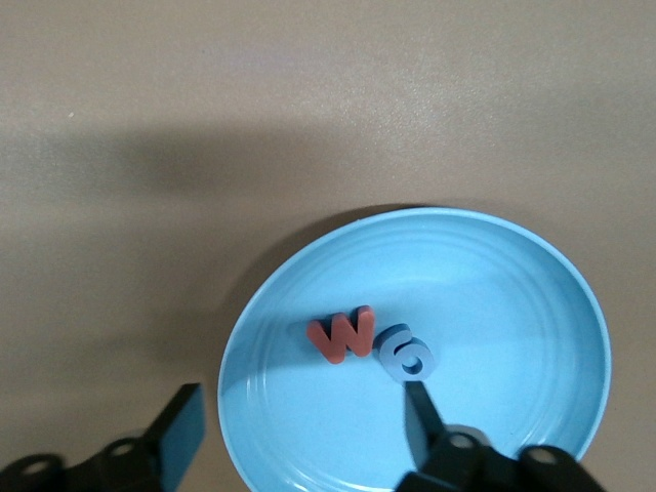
(1) Quick sanity check: the blue plate at column 533, row 297 more than 9.4 cm out from the camera? (Y/N)
Solution: Y.
(2) Out of the point at column 312, row 247 and the point at column 273, row 349, which is closer in?
Solution: point at column 312, row 247
(3) depth of the point at column 483, row 257
I need it in cm.
Solution: 19.9
